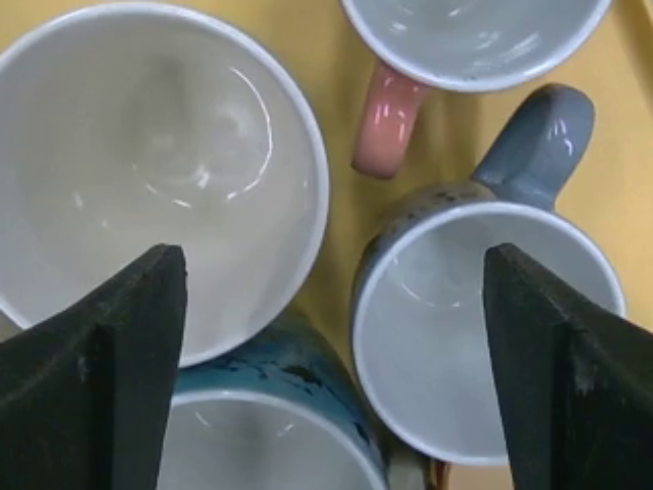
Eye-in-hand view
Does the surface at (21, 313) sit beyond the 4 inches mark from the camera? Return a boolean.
true
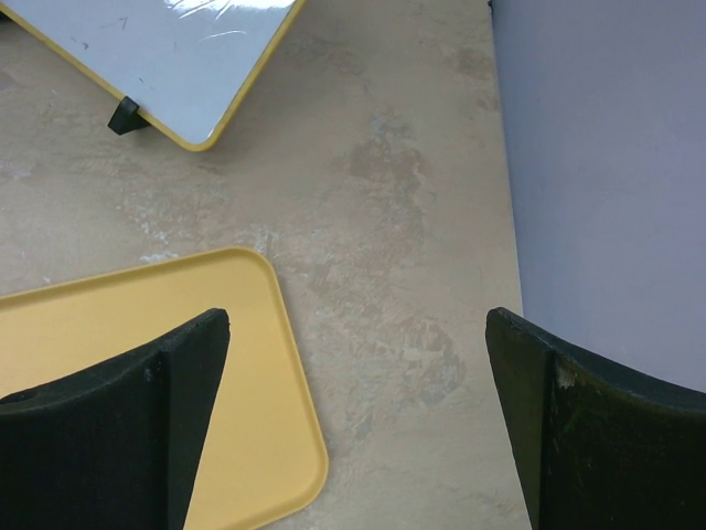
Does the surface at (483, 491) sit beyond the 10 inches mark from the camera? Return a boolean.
true
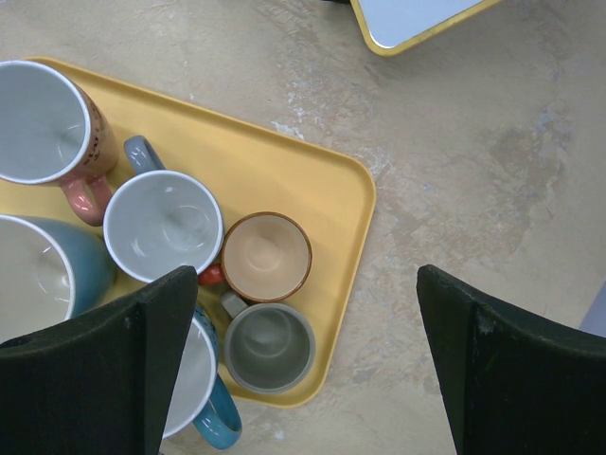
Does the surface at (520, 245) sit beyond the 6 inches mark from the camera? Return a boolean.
true
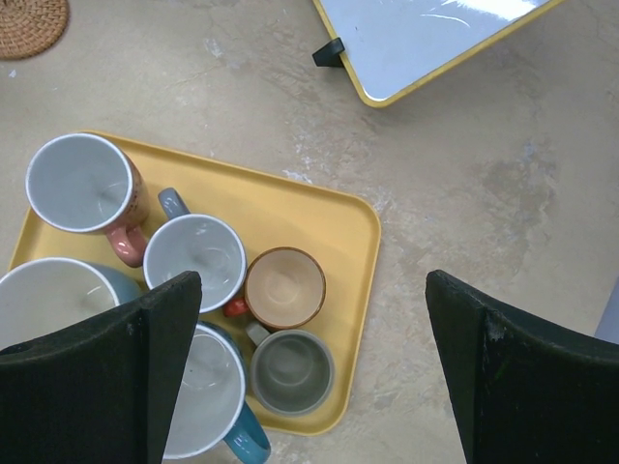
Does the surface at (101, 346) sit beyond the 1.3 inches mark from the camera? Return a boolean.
true
